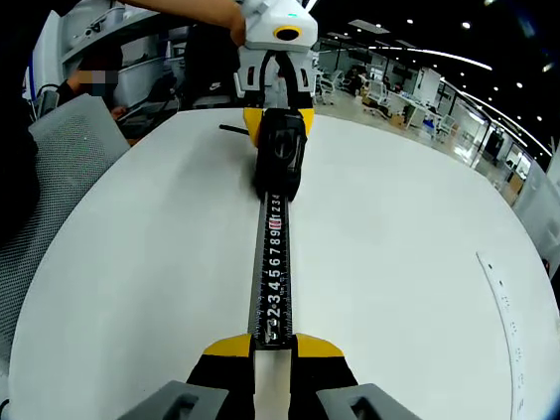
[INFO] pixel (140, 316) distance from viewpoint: 4 inches
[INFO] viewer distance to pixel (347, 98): 175 inches
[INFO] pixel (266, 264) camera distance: 6 inches
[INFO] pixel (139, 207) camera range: 8 inches
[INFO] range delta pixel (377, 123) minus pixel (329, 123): 118 inches
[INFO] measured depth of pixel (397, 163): 14 inches
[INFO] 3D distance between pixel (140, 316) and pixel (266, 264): 4 inches
